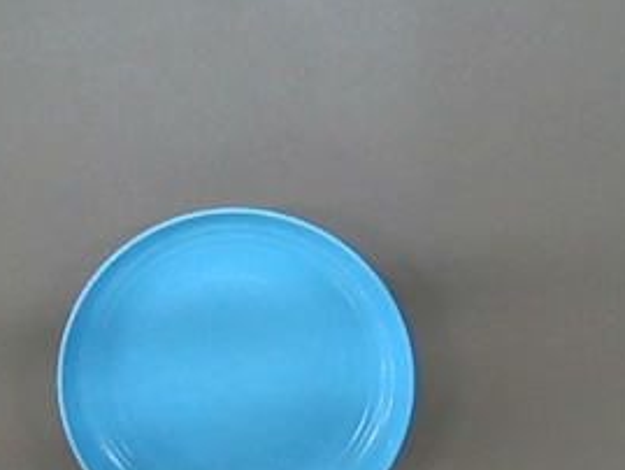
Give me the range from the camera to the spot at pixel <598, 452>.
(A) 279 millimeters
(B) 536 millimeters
B
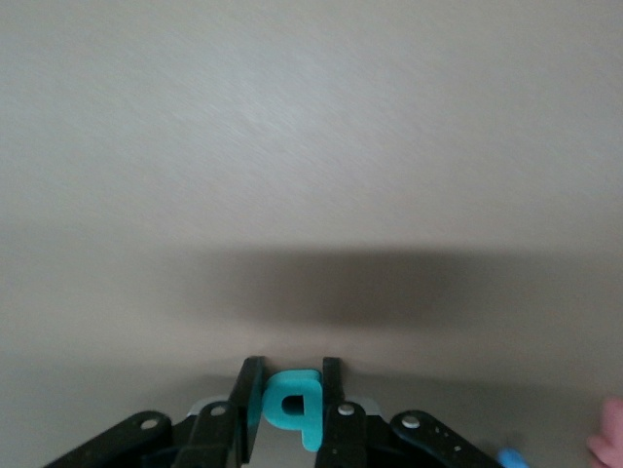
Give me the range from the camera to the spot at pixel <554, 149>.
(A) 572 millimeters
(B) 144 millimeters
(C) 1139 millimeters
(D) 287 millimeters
B
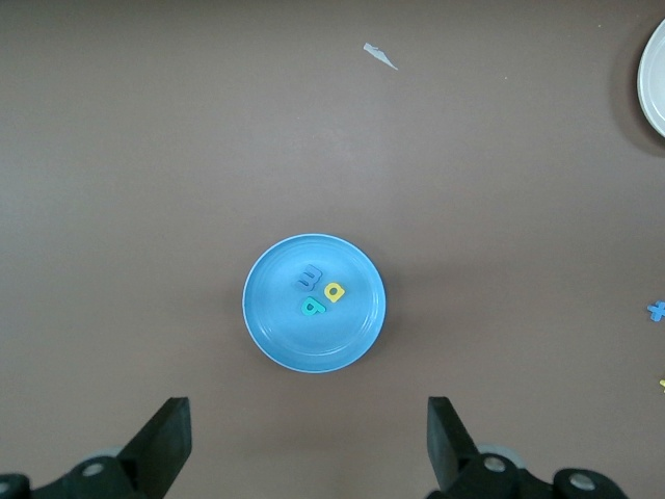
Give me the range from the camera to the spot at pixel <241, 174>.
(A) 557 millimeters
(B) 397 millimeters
A
